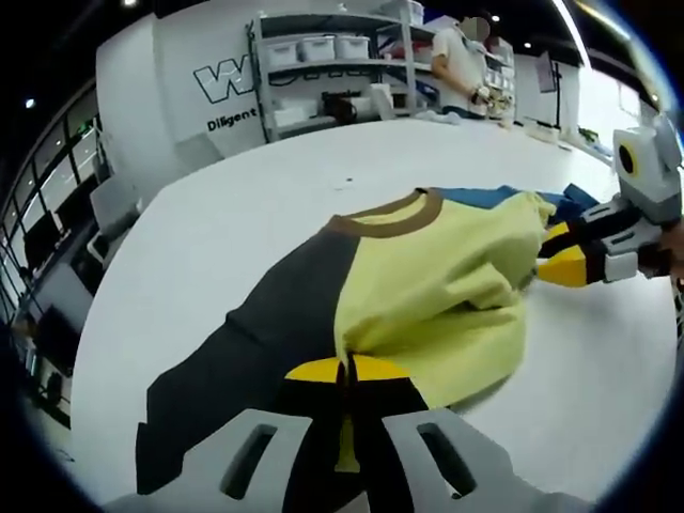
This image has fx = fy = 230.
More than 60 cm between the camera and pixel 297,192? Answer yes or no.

no

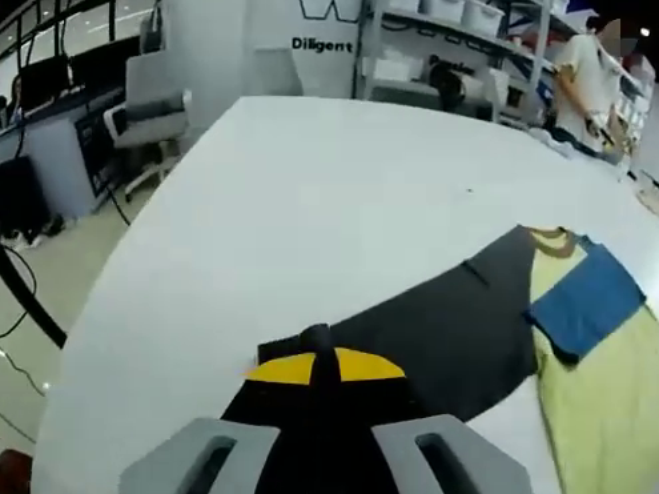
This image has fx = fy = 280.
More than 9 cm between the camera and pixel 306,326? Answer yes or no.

yes

